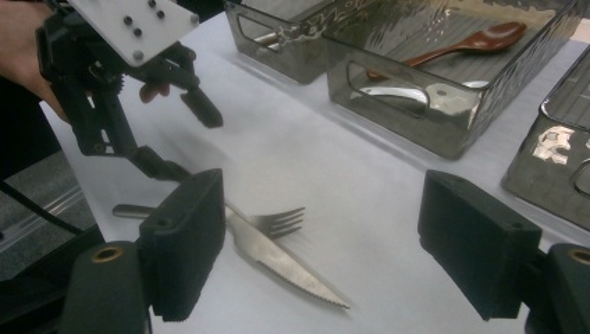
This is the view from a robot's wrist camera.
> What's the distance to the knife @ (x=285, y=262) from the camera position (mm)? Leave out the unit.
224
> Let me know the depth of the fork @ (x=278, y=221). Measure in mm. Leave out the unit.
248
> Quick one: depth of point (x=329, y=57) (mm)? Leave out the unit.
292
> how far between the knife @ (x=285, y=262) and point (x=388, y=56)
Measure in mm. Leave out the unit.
283
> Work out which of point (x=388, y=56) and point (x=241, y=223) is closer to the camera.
point (x=241, y=223)
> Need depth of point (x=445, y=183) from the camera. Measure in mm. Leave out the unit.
89
